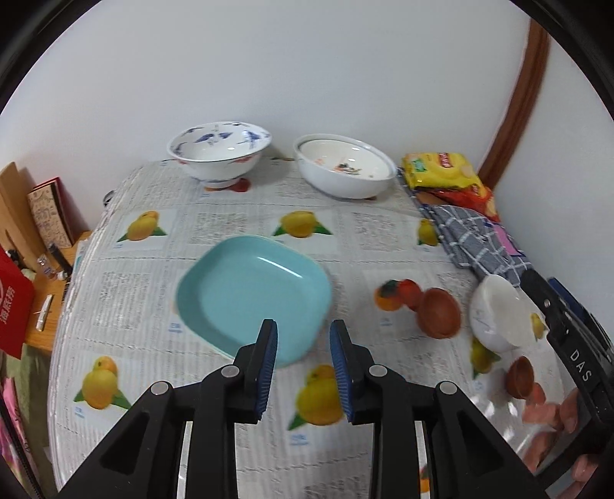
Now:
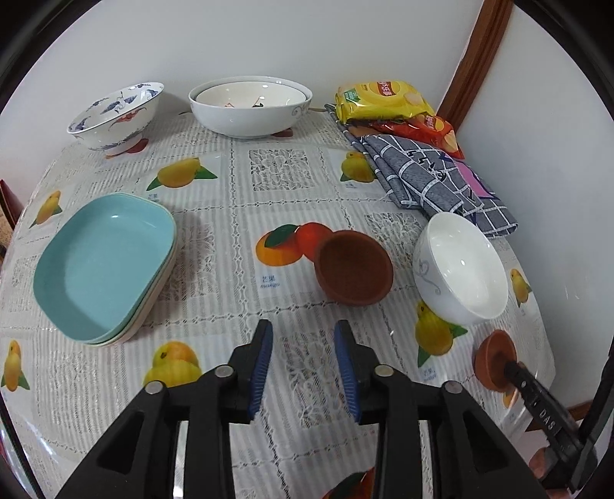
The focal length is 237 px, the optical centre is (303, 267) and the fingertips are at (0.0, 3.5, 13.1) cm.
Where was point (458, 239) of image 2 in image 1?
[499, 293]
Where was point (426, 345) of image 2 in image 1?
[477, 366]
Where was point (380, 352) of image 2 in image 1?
[452, 370]
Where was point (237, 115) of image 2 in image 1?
[343, 180]
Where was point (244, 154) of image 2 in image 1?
[347, 215]
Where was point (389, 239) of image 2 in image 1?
[453, 293]
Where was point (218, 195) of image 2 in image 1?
[337, 250]
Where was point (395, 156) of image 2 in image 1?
[458, 228]
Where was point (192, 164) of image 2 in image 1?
[309, 219]
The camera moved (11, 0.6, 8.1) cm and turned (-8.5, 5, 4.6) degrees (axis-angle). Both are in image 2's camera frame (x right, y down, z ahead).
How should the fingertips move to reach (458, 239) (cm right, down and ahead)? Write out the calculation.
Match in image 1: (499, 293)
Lens distortion: too large to triangulate
Depth ≈ 22.7 cm
Right of the camera ≈ 17.8 cm
Down from the camera ≈ -3.2 cm
From the fingertips = (right, down, depth) - fingertips = (17.8, -3.2, 22.7) - (0.0, 3.5, 13.1) = (17.8, -6.7, 9.6) cm
Is that point where the fingertips would close? no
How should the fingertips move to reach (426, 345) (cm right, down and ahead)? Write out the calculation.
Match in image 1: (477, 366)
Lens distortion: too large to triangulate
Depth ≈ 19.8 cm
Right of the camera ≈ 11.9 cm
Down from the camera ≈ 7.6 cm
From the fingertips = (right, down, depth) - fingertips = (11.9, 7.6, 19.8) - (0.0, 3.5, 13.1) = (11.9, 4.1, 6.7) cm
Is that point where the fingertips would close? no
